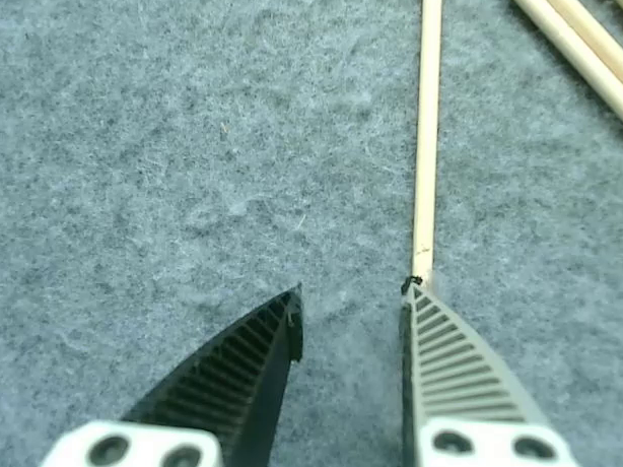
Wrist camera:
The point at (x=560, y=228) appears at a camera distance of 128 millimeters.
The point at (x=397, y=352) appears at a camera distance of 132 millimeters.
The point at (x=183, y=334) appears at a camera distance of 143 millimeters.
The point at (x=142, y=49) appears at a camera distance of 152 millimeters.
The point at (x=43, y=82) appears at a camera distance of 157 millimeters.
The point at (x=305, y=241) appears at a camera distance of 139 millimeters.
